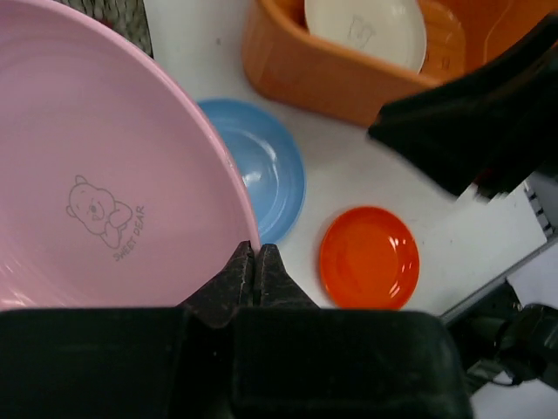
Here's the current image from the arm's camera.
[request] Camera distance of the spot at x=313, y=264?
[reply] 45 cm
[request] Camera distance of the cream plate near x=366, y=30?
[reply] 49 cm
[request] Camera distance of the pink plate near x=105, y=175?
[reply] 16 cm
